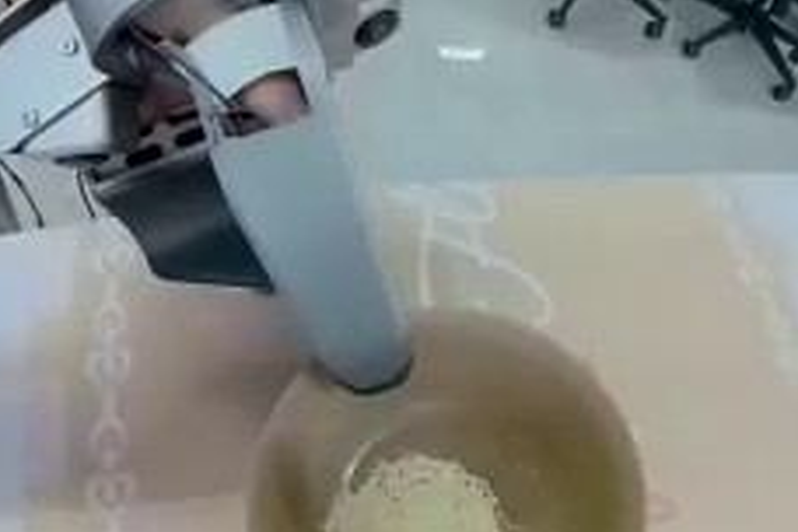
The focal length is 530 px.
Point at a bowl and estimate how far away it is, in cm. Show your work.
Location: (526, 453)
Edge pixels: (259, 444), (643, 463)
Size in the image = sqrt((643 - 259)**2 + (463 - 444)**2) = 384 px
Real size ~ 12.1 cm
Depth = focal length * real size / size in the image = 530 * 12.1 / 384 = 16.7 cm
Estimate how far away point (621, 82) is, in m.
1.598
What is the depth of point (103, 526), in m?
0.176
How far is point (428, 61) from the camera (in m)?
1.521
